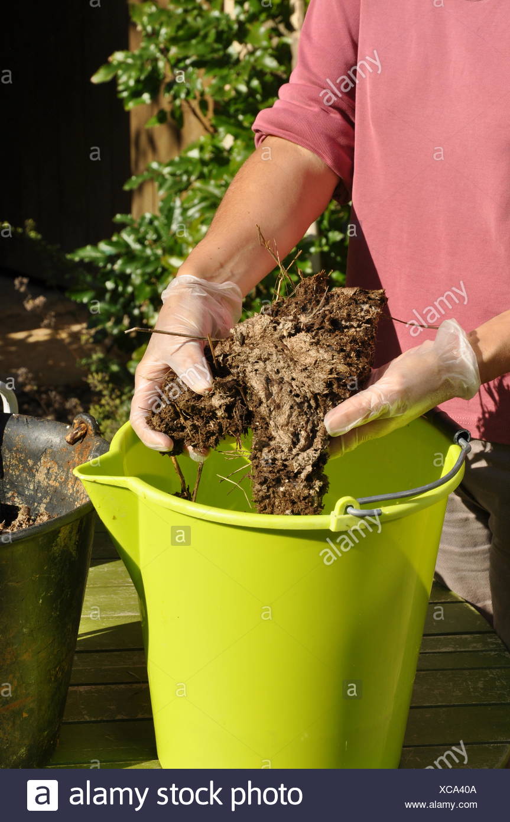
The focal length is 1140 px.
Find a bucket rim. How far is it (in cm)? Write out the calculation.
Location: (257, 518)
Endpoints: (73, 472), (444, 498)
Size in the image = √((444 − 73)² + (498 − 472)²) = 372 px
Physical size ≈ 29.4 cm
Depth = focal length × physical size ÷ size in the image = 1140 × 29.4 ÷ 372 = 90.1 cm
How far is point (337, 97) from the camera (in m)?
1.23
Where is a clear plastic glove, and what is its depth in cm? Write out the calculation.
Location: (182, 351)
Endpoints: (139, 438), (212, 284)
Size in the image = √((212 − 139)² + (438 − 284)²) = 170 px
Physical size ≈ 16.5 cm
Depth = focal length × physical size ÷ size in the image = 1140 × 16.5 ÷ 170 = 110.6 cm
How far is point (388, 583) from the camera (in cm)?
94.6
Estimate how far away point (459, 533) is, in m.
1.32
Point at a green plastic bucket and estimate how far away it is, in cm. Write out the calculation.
Location: (279, 602)
Endpoints: (135, 583), (424, 619)
Size in the image = √((424 − 135)² + (619 − 583)²) = 291 px
Physical size ≈ 24.4 cm
Depth = focal length × physical size ÷ size in the image = 1140 × 24.4 ÷ 291 = 95.6 cm
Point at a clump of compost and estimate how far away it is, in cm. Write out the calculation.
Location: (282, 390)
Endpoints: (252, 497), (351, 289)
Size in the image = √((351 − 252)² + (497 − 289)²) = 230 px
Physical size ≈ 20.0 cm
Depth = focal length × physical size ÷ size in the image = 1140 × 20.0 ÷ 230 = 99.1 cm
